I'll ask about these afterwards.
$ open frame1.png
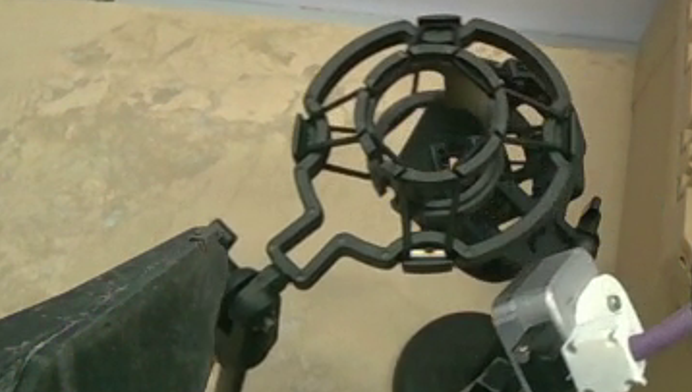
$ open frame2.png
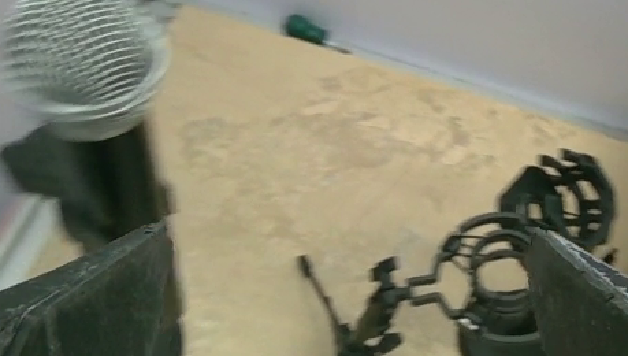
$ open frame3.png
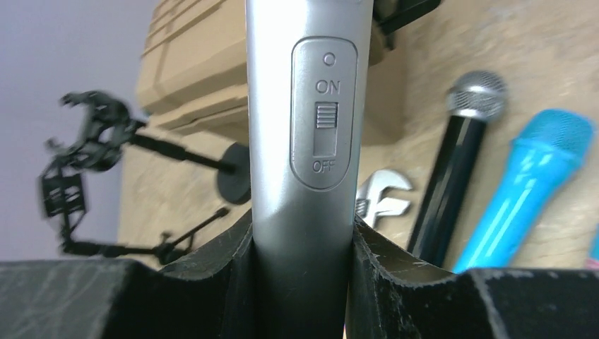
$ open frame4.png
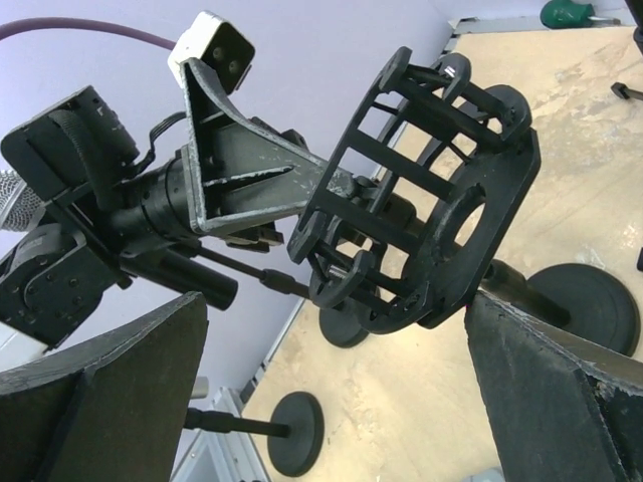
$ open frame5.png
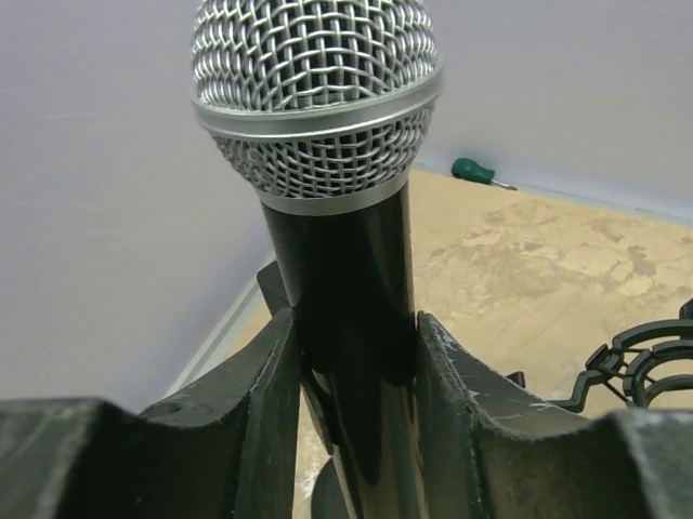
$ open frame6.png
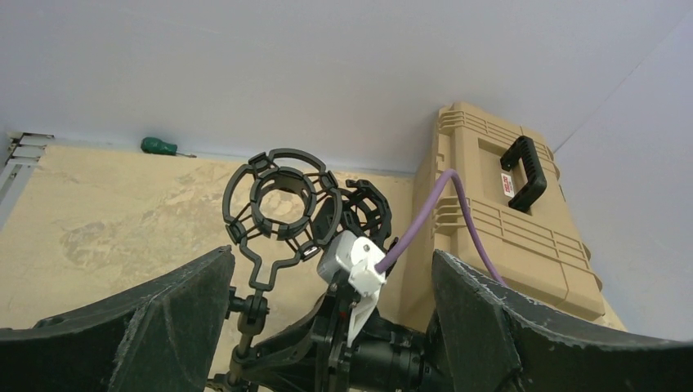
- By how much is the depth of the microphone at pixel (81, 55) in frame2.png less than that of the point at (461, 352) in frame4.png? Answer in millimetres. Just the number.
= 263
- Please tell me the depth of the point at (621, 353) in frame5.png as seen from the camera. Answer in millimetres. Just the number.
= 240
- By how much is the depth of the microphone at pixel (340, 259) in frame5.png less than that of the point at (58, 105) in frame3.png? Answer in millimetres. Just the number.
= 675
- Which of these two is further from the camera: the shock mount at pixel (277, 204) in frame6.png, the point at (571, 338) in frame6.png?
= shock mount at pixel (277, 204) in frame6.png
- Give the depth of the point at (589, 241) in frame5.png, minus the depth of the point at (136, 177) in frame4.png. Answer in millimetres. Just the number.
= 250
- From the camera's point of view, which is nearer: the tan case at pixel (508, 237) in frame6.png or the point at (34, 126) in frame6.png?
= tan case at pixel (508, 237) in frame6.png
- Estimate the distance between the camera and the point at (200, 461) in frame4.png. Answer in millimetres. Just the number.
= 758
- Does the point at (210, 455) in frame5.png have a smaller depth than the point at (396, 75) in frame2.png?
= Yes.
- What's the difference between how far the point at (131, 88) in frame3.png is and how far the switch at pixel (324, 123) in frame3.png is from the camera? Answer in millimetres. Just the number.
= 705
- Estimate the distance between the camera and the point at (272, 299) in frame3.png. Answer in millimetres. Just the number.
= 95
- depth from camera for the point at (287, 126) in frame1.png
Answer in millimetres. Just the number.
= 659
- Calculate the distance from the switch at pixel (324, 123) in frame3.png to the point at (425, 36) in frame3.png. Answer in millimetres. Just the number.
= 349
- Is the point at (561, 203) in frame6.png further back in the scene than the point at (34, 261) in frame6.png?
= Yes.
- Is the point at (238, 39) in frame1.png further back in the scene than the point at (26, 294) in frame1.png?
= Yes.
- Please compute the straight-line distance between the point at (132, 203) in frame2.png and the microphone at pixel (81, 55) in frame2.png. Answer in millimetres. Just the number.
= 78
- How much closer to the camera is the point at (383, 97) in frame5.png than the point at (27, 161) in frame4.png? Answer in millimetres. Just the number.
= 199
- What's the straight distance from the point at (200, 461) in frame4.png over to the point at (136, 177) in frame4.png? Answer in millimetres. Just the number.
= 622
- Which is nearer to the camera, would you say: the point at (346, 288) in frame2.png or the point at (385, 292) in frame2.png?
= point at (385, 292) in frame2.png
